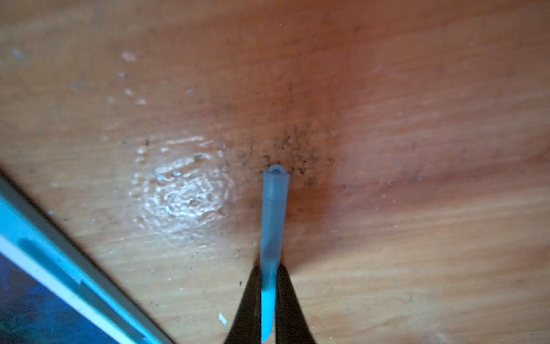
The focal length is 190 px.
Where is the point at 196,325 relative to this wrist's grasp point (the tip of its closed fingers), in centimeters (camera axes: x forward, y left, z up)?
(2.2, 4.6, -3.9)

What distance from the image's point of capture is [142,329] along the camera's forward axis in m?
0.11

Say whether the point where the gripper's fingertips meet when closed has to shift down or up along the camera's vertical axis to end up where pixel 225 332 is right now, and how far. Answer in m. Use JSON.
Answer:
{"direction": "down", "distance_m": 0.046}

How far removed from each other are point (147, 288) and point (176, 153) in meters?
0.08

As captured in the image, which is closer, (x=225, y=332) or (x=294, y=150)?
(x=294, y=150)

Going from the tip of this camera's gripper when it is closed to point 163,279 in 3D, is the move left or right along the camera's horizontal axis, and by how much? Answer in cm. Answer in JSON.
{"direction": "left", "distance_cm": 5.4}

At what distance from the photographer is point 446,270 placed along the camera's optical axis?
95 millimetres

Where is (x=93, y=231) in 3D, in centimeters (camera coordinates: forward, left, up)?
(8.1, 7.4, -2.5)

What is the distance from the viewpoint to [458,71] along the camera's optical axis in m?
0.05

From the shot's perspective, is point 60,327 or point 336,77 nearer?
point 336,77

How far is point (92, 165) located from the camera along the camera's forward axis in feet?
0.22

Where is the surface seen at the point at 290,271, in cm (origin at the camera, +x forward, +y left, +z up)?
(9.5, -1.0, -4.7)

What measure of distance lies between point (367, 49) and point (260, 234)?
0.07 metres

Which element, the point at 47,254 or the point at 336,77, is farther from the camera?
the point at 47,254

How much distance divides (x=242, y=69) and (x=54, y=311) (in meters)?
0.15

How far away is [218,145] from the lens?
0.209ft

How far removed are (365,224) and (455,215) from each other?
0.120 feet

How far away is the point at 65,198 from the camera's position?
7.3 cm

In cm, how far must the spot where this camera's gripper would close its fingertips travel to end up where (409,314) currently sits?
8.9

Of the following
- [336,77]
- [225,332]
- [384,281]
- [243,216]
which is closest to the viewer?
[336,77]

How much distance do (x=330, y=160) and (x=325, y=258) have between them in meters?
0.05

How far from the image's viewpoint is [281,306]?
71 millimetres

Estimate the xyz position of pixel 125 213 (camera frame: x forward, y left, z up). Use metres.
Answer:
(0.076, 0.057, -0.016)

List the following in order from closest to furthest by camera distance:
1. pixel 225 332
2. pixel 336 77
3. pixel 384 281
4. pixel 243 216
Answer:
pixel 336 77 → pixel 243 216 → pixel 384 281 → pixel 225 332

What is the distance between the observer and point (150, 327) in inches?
4.49

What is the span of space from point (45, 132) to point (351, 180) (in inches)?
4.05

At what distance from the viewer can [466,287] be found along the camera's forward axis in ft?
0.34
